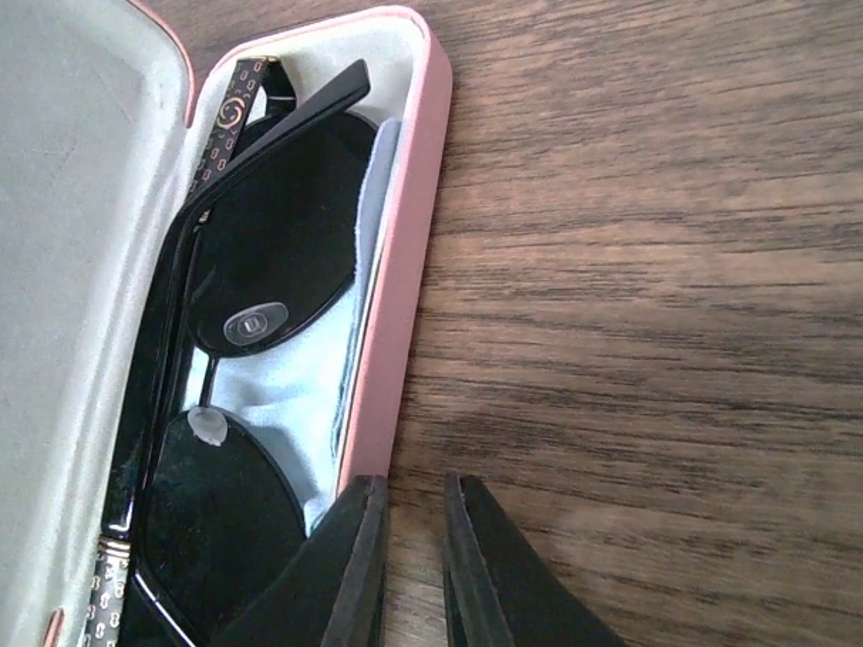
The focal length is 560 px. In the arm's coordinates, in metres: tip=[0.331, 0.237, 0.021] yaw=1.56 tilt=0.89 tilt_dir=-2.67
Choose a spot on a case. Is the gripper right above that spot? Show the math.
Case: at (84, 124)
Going straight down, the gripper lands at: (435, 508)
Gap right in the image ≈ -0.072 m
Gap up in the image ≈ 0.084 m
Image right, in the arm's axes = (cos(yaw), sin(yaw)) = (cos(1.56), sin(1.56)) = (0.011, 1.000)
Image up, in the arm's axes = (-sin(yaw), cos(yaw)) = (-1.000, 0.011)
Move = gap right * image right + gap up * image up = -0.072 * (0.011, 1.000) + 0.084 * (-1.000, 0.011) = (-0.085, -0.071) m
Target = tip + move = (0.331, 0.237) + (-0.085, -0.071) = (0.246, 0.166) m
Distance to move = sqrt((-0.085)^2 + (-0.071)^2) = 0.111 m
Lined up (within 0.02 m)? 0.111 >= 0.02, so no
